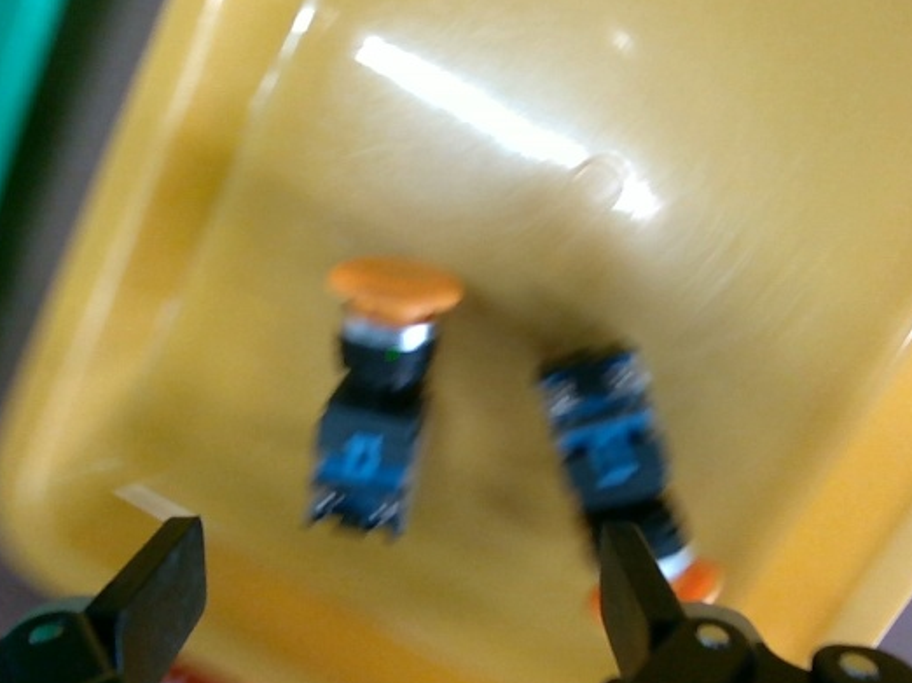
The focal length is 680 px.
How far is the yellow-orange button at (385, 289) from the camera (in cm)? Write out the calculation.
True span ≈ 3.7 cm
Opposite edges: (330, 282), (458, 300)
Span in the image = √((458 − 330)² + (300 − 282)²) = 129 px
Distance = focal length × true span ÷ span in the image = 680 × 3.7 ÷ 129 = 19.5 cm
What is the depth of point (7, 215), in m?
0.231
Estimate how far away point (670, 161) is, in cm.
20.5
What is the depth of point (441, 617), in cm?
23.8
